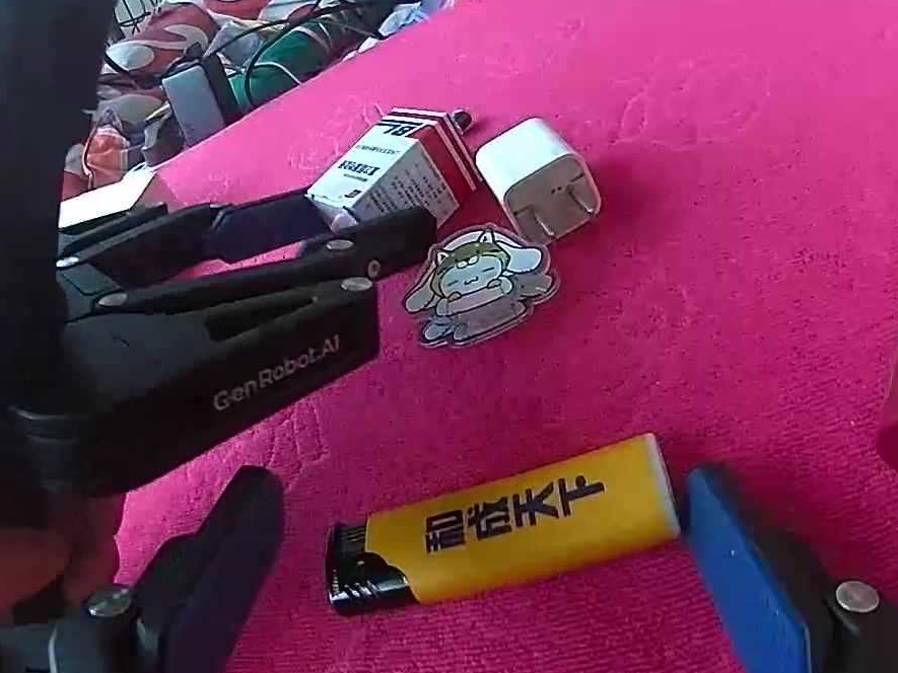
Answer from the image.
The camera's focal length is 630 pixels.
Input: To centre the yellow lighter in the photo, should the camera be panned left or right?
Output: right
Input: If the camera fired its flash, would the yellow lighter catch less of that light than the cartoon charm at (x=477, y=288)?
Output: no
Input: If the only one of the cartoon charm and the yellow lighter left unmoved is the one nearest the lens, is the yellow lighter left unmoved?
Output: yes
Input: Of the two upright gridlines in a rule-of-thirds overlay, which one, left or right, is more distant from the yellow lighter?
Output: left
